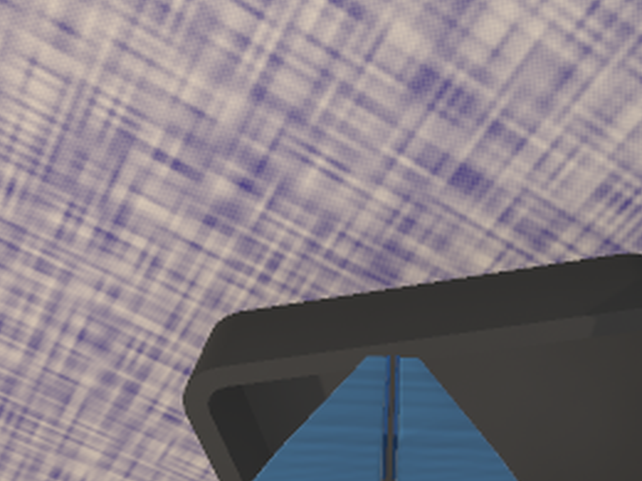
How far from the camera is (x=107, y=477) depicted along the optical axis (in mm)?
240

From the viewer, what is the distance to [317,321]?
0.178 m

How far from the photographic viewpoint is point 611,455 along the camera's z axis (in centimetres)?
19.9

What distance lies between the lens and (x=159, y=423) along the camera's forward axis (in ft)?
0.729

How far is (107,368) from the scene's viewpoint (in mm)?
212

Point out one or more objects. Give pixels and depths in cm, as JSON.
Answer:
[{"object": "tray", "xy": [539, 408], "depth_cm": 19.3}]

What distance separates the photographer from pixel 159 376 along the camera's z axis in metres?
0.211

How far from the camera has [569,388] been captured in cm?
18.8

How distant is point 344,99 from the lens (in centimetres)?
15.6
